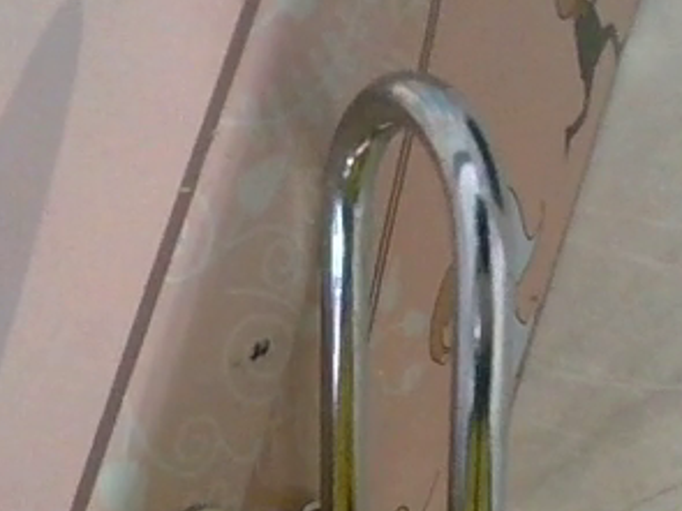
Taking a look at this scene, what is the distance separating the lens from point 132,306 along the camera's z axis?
0.069m

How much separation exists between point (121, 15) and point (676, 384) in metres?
0.095

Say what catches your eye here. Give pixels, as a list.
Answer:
- padlock [470,371]

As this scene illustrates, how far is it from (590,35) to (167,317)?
0.287ft

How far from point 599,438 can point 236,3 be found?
0.297 ft

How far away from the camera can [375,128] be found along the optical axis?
0.238 ft

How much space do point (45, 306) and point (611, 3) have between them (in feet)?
0.323

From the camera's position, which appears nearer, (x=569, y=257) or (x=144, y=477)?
(x=144, y=477)

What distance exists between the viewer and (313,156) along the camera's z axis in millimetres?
77

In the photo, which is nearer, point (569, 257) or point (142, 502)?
point (142, 502)

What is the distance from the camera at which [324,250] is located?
7.9 cm

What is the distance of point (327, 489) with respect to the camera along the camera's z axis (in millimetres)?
84

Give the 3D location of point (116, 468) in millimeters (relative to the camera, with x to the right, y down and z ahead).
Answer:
(-16, 16, 67)

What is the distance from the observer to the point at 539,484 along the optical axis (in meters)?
0.136

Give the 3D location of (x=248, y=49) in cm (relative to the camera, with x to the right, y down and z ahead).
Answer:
(-0.7, -1.5, 7.1)

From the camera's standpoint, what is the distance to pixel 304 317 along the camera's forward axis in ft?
0.264

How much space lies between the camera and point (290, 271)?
7.8cm
